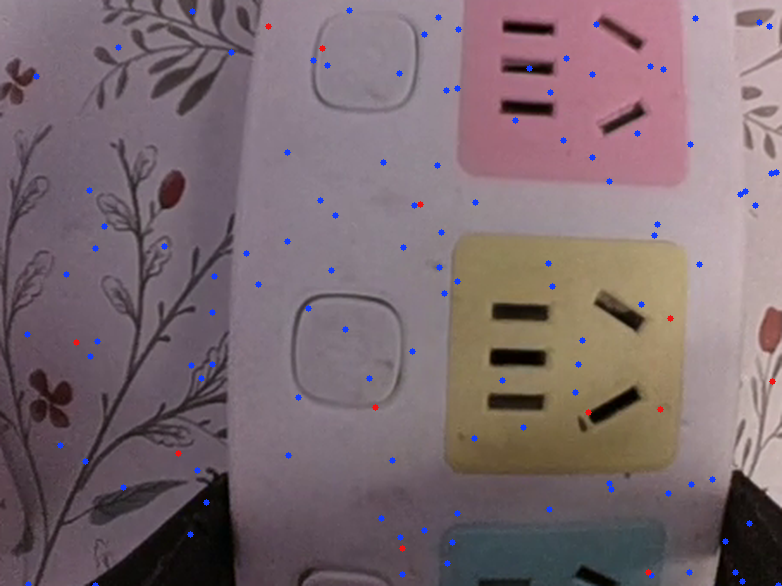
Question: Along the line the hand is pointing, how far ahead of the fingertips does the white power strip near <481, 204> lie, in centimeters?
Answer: 1.1

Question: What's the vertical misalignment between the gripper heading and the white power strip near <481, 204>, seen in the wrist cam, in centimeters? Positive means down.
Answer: -5.4

